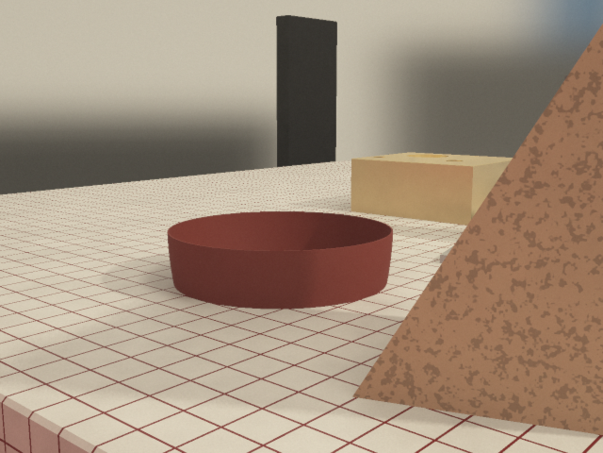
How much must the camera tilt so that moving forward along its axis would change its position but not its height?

10 deg

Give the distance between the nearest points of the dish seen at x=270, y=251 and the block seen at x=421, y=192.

0.194 meters

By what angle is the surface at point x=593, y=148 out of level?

90 deg

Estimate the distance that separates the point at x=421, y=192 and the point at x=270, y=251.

0.337 meters

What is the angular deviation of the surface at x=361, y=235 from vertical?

4 deg

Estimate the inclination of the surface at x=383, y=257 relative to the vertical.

4 deg

